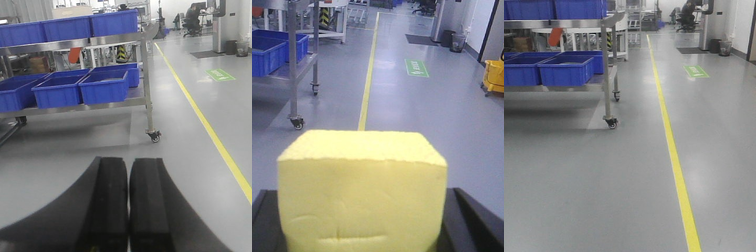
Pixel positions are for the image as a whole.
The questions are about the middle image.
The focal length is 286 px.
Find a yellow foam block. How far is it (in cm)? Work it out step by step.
Location: (361, 204)
Opposite edges: (278, 204), (444, 204)
Size in the image = 444 - 278 = 166 px
Physical size ≈ 5.0 cm
Depth = focal length · physical size / size in the image = 286 · 5.0 / 166 = 8.6 cm
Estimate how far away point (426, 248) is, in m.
0.090
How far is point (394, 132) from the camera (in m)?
0.105
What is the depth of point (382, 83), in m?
3.086
